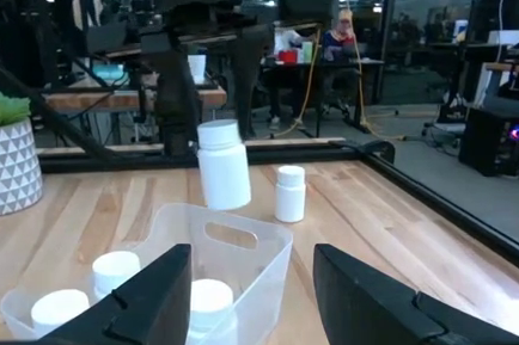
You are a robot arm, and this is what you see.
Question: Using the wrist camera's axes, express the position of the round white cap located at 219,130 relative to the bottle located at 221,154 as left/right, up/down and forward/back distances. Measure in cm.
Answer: 0.2 cm left / 1.8 cm up / 0.6 cm back.

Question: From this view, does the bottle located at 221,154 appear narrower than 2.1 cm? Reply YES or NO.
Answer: NO.

